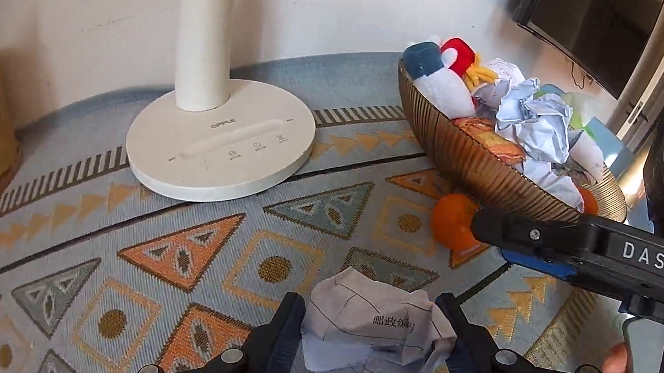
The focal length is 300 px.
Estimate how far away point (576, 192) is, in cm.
18.0
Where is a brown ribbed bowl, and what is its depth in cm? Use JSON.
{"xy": [457, 156], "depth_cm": 18.4}
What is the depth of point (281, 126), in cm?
21.9
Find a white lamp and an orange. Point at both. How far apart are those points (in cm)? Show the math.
White lamp: pixel (218, 138), depth ≈ 19.1 cm
Orange: pixel (455, 210), depth ≈ 19.1 cm
Difference across the image ≈ 17.4 cm
Depth difference = 19.1 - 19.1 = 0.0 cm
Distance = √(difference across the image² + depth difference²) = √(17.4² + 0.0²) = 17.4 cm
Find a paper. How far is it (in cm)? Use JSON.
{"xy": [374, 339], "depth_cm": 10.0}
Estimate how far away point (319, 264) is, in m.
0.169
